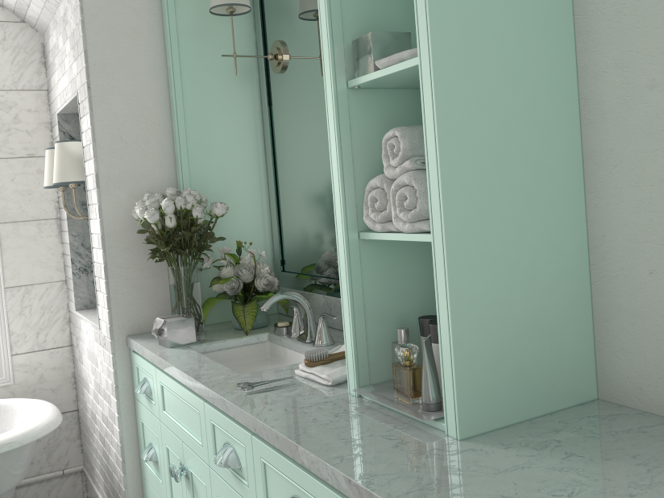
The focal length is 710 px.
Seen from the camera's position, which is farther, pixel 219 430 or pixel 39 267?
pixel 39 267

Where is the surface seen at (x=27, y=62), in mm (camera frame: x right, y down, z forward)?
(-1743, -1070, 4087)

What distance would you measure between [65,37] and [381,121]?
2147 mm

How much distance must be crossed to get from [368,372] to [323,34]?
3.09 ft

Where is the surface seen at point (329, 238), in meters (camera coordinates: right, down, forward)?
(-0.01, -0.05, 2.97)

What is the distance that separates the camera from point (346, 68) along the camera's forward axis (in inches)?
76.1

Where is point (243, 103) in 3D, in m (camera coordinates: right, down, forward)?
(-0.42, -0.69, 3.37)

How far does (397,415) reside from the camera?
5.91ft

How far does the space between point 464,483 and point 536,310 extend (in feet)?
1.62

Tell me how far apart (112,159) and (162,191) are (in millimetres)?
260

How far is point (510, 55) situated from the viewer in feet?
5.34

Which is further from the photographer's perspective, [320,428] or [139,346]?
[139,346]

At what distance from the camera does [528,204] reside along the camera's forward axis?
5.46 ft

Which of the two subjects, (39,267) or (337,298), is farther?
(39,267)

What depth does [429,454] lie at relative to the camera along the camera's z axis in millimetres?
1529

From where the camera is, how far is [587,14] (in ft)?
5.51

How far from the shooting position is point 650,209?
159 centimetres

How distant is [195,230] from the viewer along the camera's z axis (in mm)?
2988

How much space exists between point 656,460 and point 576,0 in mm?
1063

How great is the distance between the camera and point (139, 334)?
10.6 ft

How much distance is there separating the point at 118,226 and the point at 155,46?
0.83 metres

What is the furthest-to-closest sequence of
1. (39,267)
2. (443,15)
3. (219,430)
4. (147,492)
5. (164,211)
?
(39,267)
(147,492)
(164,211)
(219,430)
(443,15)

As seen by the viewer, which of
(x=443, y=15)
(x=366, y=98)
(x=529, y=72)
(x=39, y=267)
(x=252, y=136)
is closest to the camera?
(x=443, y=15)
